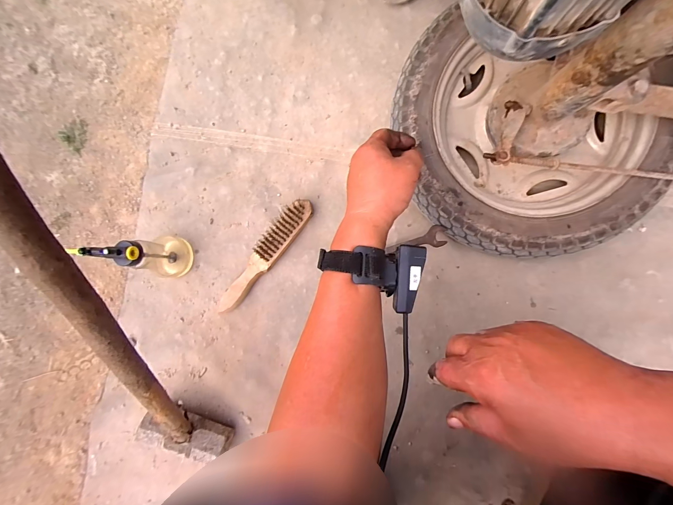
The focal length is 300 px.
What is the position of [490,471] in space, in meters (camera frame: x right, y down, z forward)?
(0.259, 0.368, 0.501)

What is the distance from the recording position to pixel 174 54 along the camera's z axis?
1.955 feet

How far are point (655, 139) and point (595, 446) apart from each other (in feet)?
1.654

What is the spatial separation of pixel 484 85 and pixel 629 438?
20.32 inches

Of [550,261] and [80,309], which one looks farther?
[550,261]

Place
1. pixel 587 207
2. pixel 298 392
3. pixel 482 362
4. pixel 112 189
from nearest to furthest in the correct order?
pixel 482 362 → pixel 298 392 → pixel 587 207 → pixel 112 189

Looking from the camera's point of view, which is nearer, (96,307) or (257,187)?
(96,307)

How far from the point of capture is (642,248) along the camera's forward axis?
1.653 feet

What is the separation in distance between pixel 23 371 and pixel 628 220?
1.126 m

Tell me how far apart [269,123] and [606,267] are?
65.1cm

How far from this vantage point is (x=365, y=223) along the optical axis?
285 mm

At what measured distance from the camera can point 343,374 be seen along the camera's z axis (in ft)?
0.802

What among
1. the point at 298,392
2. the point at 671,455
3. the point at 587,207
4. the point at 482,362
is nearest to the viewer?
the point at 671,455

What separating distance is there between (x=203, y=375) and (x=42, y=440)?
369 millimetres

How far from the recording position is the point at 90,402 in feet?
1.959

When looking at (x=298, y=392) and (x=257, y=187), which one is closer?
(x=298, y=392)

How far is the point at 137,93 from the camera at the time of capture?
0.596 meters

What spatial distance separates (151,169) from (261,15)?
37.2 centimetres

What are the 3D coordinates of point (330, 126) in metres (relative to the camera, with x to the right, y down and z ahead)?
(-0.011, -0.237, 0.562)

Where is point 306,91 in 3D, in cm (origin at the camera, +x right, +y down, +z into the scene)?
(-5.7, -31.0, 57.3)

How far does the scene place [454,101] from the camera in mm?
505

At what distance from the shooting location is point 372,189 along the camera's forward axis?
0.967ft

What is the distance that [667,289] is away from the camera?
49.8 cm
